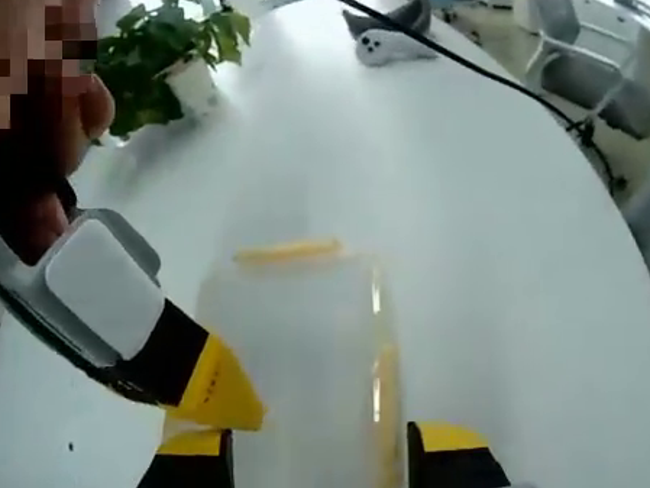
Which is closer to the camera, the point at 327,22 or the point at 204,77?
the point at 204,77

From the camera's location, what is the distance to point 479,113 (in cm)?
30.5

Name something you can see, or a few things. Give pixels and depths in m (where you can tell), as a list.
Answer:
- dark cable (487, 73)
- clear plastic container (297, 413)
- potted plant (159, 58): 0.377 m
- table (500, 254): 0.204 m

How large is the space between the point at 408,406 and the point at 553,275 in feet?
0.469

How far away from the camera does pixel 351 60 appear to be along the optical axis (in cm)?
48.0

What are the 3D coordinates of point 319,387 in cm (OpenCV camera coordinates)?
(-0.4, 9.4, 18.7)

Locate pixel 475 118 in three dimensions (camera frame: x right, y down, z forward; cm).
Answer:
(17.1, -14.9, 30.2)

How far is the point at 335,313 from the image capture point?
0.216 meters

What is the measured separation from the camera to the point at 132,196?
0.432 meters

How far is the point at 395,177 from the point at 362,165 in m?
0.039

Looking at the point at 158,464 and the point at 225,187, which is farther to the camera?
the point at 225,187

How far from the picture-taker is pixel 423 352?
18.2cm

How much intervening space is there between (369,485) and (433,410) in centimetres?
6.1

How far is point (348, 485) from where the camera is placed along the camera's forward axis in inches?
5.64

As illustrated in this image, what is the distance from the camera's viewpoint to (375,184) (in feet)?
0.913

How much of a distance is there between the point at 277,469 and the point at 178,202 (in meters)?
0.330

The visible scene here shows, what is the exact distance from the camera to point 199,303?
0.846ft
